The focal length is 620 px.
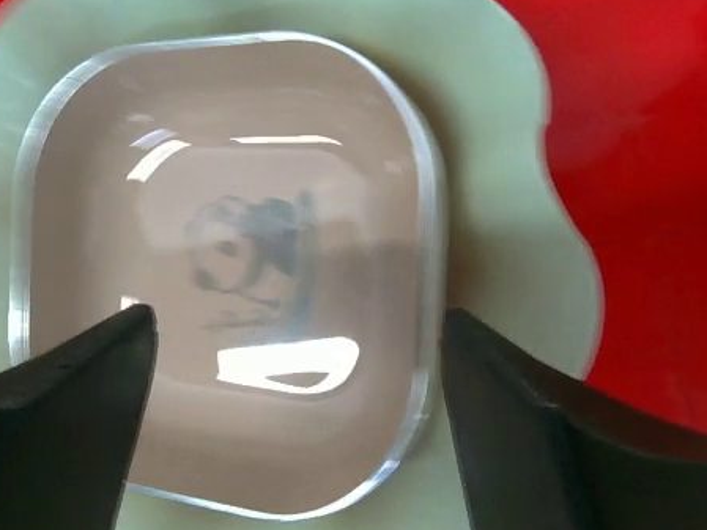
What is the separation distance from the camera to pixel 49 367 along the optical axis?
0.10 metres

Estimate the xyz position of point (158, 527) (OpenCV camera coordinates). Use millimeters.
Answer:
(-66, 89, 207)

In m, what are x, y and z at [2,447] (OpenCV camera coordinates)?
(-0.046, 0.024, 0.078)

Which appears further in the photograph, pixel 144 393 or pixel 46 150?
pixel 46 150

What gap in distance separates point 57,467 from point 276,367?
0.13m

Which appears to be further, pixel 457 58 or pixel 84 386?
pixel 457 58

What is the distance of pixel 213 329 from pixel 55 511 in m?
0.13

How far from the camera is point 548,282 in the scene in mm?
164

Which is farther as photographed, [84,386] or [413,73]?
[413,73]

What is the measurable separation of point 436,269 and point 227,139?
0.09m

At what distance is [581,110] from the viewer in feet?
0.70

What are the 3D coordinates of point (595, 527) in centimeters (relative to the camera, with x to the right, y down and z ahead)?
(2.6, 2.9, 6.9)

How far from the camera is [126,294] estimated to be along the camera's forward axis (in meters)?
0.23

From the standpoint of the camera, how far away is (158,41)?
205 millimetres

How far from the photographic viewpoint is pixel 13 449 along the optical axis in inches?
3.18

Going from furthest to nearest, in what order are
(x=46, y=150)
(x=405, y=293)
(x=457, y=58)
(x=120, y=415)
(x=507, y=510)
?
1. (x=46, y=150)
2. (x=405, y=293)
3. (x=457, y=58)
4. (x=120, y=415)
5. (x=507, y=510)

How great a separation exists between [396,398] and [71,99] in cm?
15.2

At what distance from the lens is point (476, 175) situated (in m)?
0.17

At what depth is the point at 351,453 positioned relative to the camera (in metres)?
0.19

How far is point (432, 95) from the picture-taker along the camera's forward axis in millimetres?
176

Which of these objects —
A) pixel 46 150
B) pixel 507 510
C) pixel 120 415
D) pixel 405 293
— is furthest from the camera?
pixel 46 150

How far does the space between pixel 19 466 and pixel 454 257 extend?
0.426 feet

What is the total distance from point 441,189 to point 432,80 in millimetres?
31
